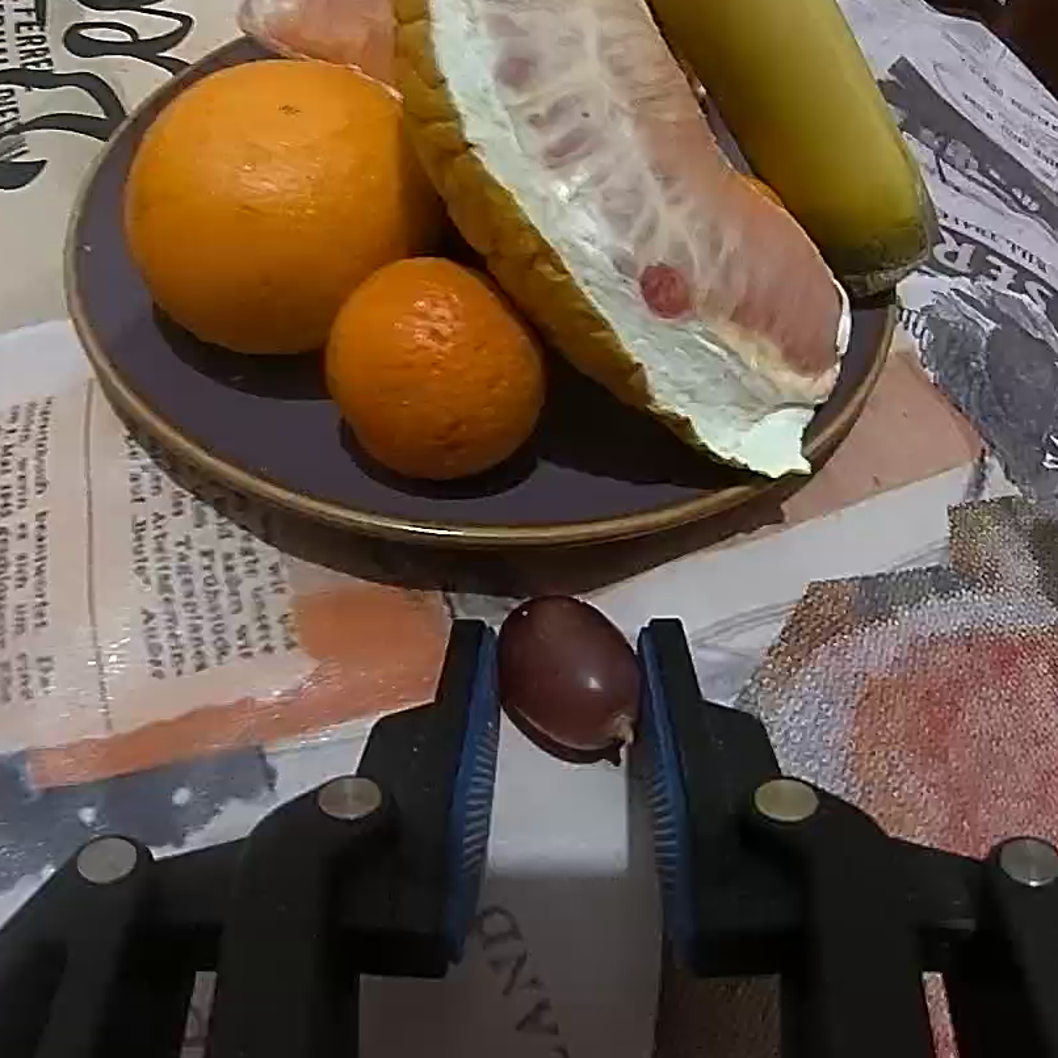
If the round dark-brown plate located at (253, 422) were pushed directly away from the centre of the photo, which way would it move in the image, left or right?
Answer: left
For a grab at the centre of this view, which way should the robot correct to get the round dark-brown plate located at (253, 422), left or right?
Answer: left
